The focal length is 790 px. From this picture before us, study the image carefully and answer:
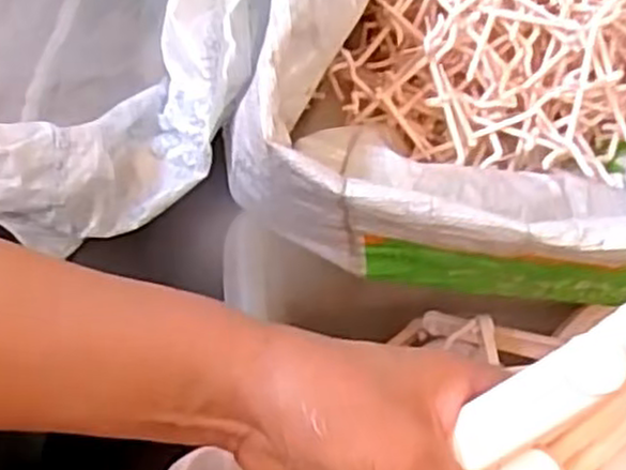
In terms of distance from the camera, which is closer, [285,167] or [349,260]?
[285,167]

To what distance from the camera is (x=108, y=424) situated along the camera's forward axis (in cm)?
29.9

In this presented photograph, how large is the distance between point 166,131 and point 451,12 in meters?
0.27

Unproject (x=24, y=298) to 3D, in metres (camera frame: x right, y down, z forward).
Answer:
(-0.106, 0.023, 0.281)

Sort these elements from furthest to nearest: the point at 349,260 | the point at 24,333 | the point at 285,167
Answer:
the point at 349,260
the point at 285,167
the point at 24,333

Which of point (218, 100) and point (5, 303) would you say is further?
point (218, 100)

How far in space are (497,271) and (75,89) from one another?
0.56m

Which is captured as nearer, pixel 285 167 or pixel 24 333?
pixel 24 333

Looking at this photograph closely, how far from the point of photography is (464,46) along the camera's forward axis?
705 mm

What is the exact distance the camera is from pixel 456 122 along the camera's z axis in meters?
0.67

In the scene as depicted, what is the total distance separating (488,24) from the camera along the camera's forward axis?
671 millimetres

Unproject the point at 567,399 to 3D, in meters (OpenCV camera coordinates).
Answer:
(0.085, 0.055, 0.279)

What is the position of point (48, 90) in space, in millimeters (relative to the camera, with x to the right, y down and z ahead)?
(-314, -171, 895)

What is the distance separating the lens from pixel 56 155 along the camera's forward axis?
562 mm

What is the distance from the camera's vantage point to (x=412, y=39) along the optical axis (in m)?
0.72

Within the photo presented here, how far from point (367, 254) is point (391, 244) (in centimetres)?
2.9

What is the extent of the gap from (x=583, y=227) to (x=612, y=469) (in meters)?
0.20

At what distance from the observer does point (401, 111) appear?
70.9 centimetres

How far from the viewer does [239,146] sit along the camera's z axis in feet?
1.87

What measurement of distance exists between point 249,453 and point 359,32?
565 millimetres

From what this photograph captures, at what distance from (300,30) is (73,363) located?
1.072 feet

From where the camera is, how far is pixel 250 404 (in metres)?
0.28

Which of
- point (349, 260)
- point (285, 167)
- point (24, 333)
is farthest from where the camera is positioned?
point (349, 260)
